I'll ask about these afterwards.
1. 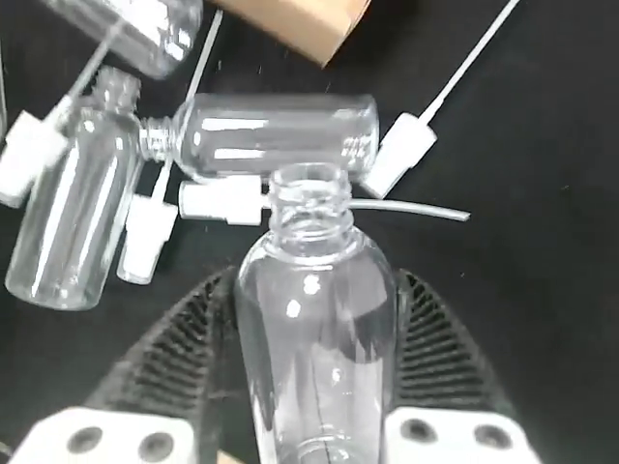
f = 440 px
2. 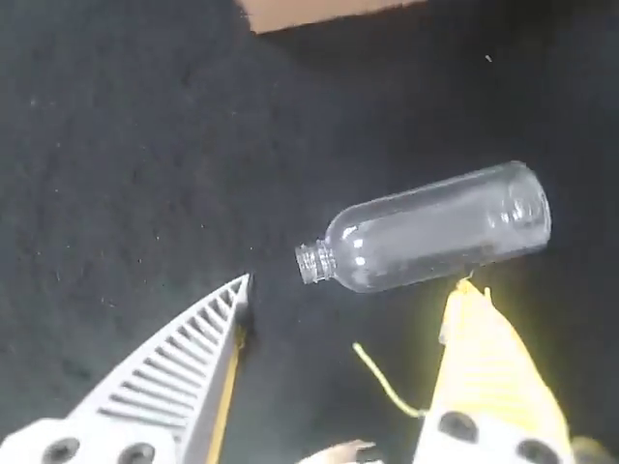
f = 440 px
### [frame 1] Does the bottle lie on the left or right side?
left

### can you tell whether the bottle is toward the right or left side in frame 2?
right

